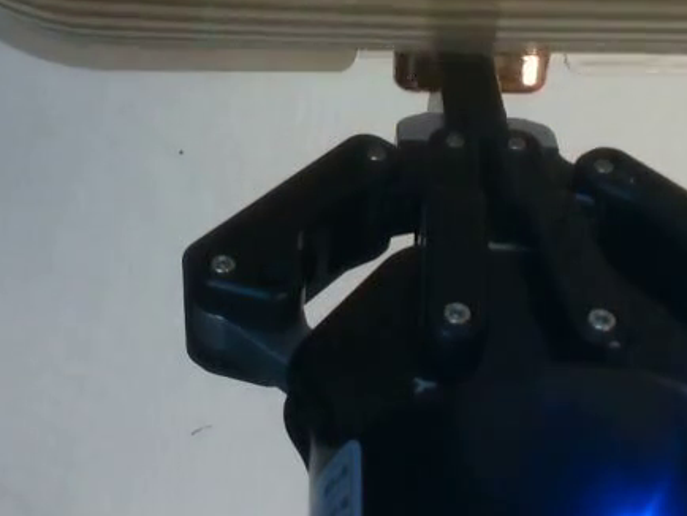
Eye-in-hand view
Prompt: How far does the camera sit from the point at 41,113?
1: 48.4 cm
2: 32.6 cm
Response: 1

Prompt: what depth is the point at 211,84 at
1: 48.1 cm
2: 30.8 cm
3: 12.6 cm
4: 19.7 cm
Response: 1

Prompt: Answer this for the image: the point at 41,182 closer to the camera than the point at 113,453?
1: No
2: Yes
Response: 2

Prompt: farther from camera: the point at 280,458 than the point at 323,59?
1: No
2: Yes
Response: 2

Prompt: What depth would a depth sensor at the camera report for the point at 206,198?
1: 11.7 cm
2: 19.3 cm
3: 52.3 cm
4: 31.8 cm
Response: 3

